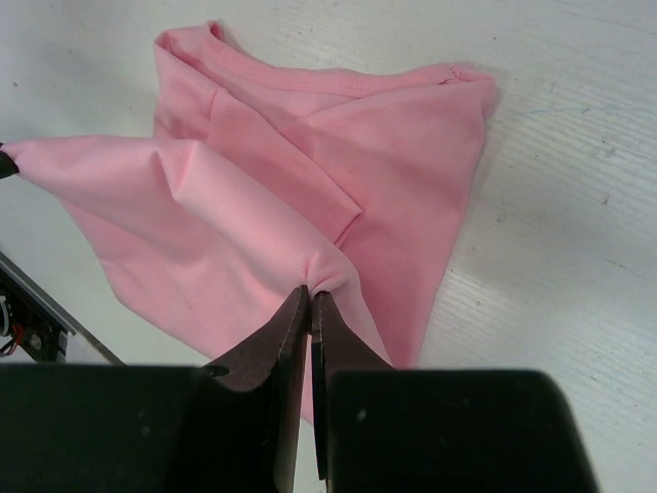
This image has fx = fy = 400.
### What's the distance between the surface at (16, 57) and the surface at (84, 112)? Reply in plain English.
About 12.2 cm, straight-line.

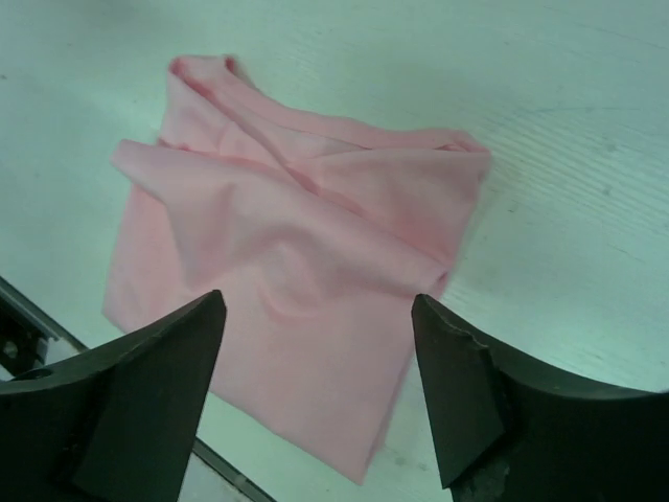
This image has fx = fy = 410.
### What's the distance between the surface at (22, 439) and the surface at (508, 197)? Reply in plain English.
About 23.7 cm, straight-line.

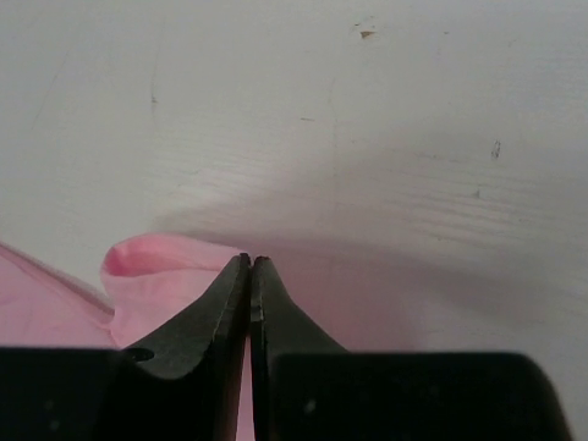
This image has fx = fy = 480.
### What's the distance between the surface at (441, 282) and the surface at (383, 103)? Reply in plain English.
About 8.4 cm, straight-line.

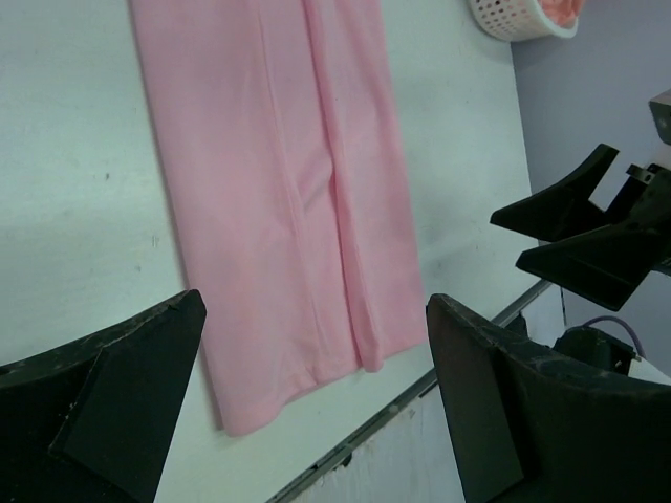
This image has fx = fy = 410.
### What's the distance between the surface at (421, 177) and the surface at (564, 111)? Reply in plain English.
About 39.8 cm, straight-line.

